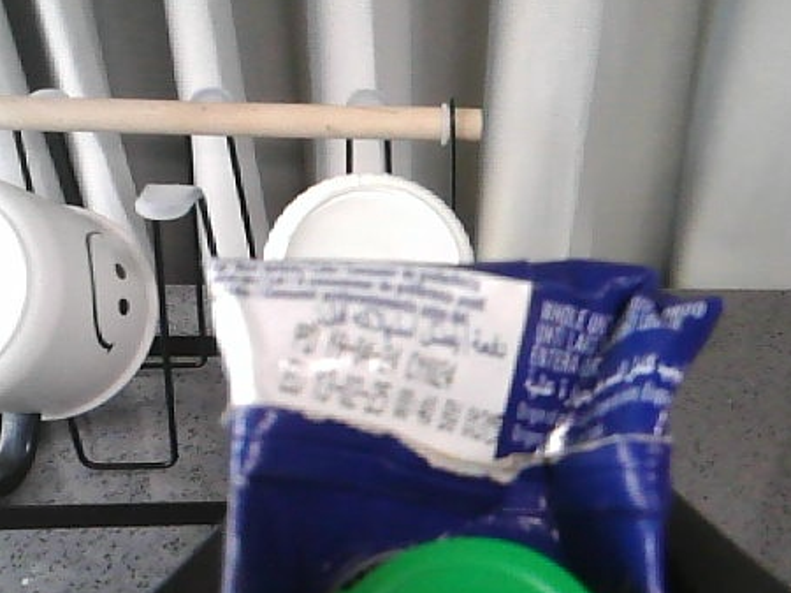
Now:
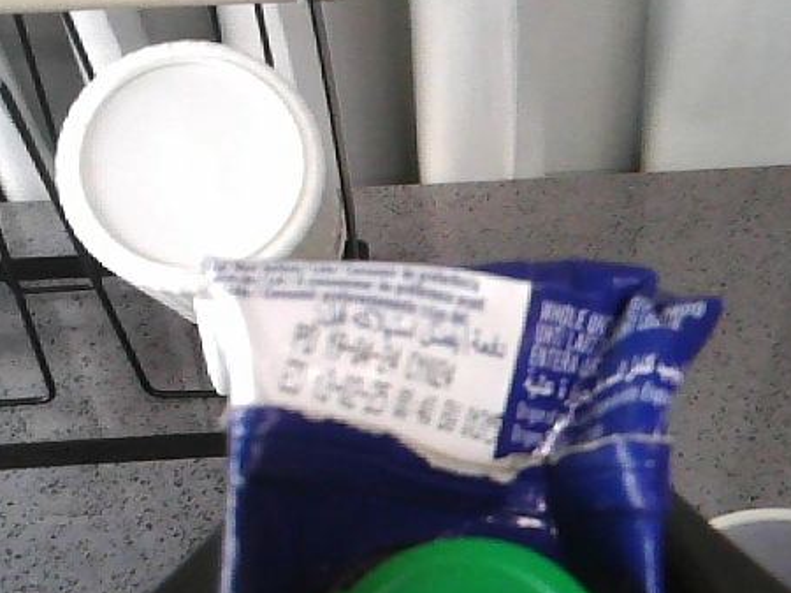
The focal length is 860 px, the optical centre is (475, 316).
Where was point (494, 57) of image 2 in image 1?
[557, 183]
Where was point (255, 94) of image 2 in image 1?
[424, 218]
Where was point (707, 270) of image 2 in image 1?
[740, 379]
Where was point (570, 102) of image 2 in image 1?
[617, 225]
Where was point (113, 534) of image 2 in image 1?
hidden
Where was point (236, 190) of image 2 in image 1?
hidden
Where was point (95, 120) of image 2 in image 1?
[301, 233]
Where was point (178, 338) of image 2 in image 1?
hidden
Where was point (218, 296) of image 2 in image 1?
on the gripper
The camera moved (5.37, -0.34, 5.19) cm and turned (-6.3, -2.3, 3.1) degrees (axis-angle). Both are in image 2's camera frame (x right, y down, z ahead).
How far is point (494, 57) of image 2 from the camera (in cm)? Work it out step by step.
Match in image 1: (557, 183)
Lens distortion: small
Without the rotation = (557, 183) rotated by (6.3, 2.3, -3.1) degrees = (584, 78)
Disparity in x = 584 - 494 = 90 px
Pixels from centre = 584 - 475 = 109 px
Depth = (focal length * move right - pixels from centre * move ahead) / disparity = (860 * 5.37 - 109 * 5.19) / 90 = (4618.2 - 565.71) / 90 = 4052.49 / 90 = 45.0 cm
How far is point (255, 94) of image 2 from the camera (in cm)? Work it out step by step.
Match in image 1: (424, 218)
Lens distortion: small
Without the rotation = (424, 218) rotated by (6.3, 2.3, -3.1) degrees = (450, 123)
Disparity in x = 450 - 255 = 195 px
Pixels from centre = 450 - 475 = -25 px
Depth = (focal length * move right - pixels from centre * move ahead) / disparity = (860 * 5.37 - (-25) * 5.19) / 195 = (4618.2 - (-129.75)) / 195 = 4747.95 / 195 = 24.3 cm
